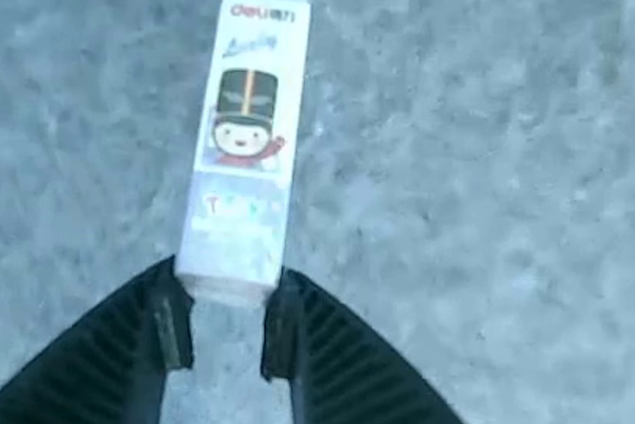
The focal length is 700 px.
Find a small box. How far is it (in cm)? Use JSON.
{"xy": [232, 251], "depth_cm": 11.5}
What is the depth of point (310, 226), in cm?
17.4
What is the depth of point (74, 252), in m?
0.182
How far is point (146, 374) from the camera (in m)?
0.103
